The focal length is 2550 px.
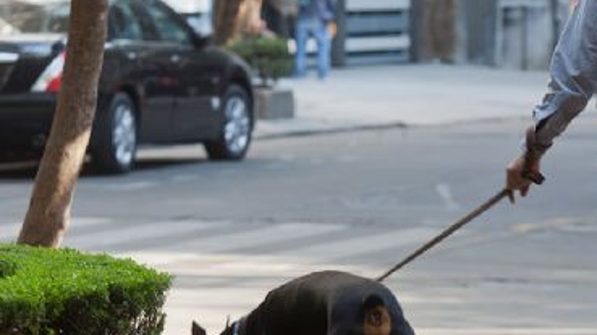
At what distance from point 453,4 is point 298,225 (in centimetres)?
2571

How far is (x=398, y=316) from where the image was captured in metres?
6.46

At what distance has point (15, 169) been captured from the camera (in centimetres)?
2144

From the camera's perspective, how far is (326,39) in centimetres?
3526

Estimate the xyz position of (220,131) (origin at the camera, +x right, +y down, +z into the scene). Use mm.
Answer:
(-678, -311, 22280)

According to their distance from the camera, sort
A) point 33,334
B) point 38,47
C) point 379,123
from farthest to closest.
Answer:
point 379,123 → point 38,47 → point 33,334

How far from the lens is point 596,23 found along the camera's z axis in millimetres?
6914

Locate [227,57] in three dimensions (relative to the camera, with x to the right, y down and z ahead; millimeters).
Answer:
(-630, -974, 22592)

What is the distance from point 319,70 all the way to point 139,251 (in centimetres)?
2038

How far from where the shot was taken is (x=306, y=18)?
34984 millimetres

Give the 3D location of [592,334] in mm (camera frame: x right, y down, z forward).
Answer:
(1348, 763, 11636)

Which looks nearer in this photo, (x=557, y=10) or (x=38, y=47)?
(x=38, y=47)

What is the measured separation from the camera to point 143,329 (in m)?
6.71

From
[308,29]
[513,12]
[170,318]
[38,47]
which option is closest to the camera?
[170,318]

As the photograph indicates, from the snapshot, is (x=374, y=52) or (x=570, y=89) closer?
(x=570, y=89)

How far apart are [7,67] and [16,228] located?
3901mm

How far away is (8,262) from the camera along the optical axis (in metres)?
6.94

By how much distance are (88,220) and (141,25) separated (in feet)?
16.0

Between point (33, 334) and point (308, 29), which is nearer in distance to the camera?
point (33, 334)

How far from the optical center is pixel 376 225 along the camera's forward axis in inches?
658

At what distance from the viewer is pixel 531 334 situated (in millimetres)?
11598

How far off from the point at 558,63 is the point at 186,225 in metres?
9.81

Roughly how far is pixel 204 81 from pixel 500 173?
275 cm
